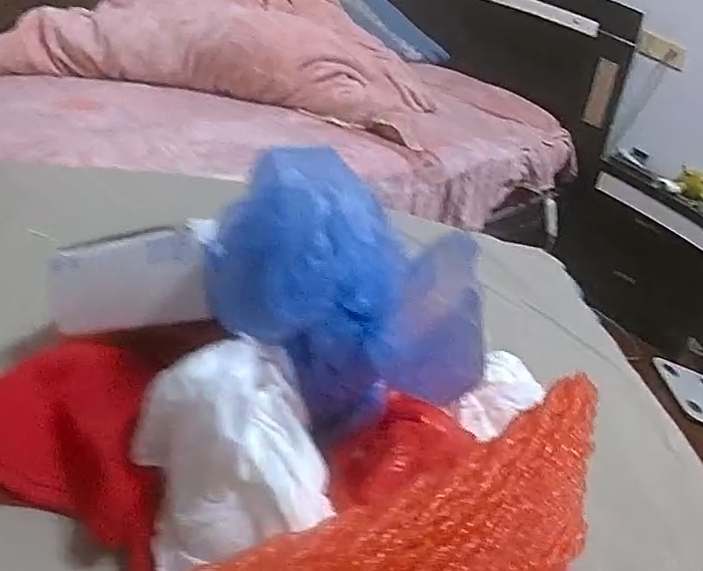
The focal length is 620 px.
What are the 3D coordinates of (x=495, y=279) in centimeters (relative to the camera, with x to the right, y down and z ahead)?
(10.2, -0.8, 43.1)

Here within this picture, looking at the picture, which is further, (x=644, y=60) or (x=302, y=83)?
(x=644, y=60)

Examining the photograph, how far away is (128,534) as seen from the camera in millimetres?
143

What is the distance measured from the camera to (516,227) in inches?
63.15

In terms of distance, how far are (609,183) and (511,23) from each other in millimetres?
739

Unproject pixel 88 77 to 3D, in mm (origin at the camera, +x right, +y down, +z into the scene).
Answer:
(-449, -412, 1035)

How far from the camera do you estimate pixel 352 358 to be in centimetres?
14.8

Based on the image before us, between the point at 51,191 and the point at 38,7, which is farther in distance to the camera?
the point at 38,7

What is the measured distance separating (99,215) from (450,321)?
0.287m

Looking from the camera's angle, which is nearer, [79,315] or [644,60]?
[79,315]

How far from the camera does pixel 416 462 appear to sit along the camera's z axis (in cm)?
16.4

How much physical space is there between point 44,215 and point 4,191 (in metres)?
0.059

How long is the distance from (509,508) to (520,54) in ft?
7.621

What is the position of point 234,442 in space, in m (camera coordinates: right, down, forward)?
(-0.026, 0.035, 0.135)

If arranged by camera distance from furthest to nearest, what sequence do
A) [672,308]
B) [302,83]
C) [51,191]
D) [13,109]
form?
[672,308], [302,83], [13,109], [51,191]

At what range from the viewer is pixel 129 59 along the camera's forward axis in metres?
1.024

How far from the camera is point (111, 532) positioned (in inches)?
5.61

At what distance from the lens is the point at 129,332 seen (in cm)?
19.6

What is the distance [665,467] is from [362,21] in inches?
85.56

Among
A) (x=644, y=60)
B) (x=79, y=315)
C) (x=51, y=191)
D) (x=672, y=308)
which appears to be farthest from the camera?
(x=644, y=60)

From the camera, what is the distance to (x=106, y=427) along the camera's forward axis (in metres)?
0.160

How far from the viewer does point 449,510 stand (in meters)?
0.128

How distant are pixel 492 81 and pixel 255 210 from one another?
2.300 meters
